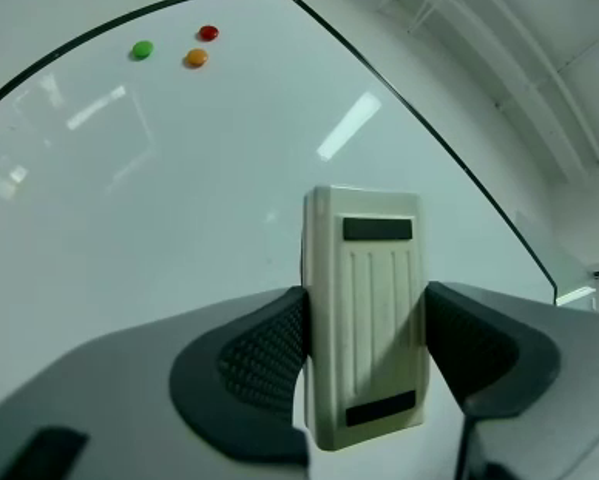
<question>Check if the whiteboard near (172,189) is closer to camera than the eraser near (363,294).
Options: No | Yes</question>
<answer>No</answer>
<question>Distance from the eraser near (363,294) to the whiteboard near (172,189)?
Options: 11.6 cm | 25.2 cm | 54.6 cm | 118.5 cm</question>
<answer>25.2 cm</answer>
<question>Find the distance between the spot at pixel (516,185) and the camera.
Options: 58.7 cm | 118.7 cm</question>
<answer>118.7 cm</answer>
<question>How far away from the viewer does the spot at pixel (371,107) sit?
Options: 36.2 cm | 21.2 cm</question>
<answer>36.2 cm</answer>
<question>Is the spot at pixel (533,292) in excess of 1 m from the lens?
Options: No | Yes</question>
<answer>No</answer>
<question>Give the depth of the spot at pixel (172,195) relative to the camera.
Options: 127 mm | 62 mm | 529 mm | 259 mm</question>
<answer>259 mm</answer>
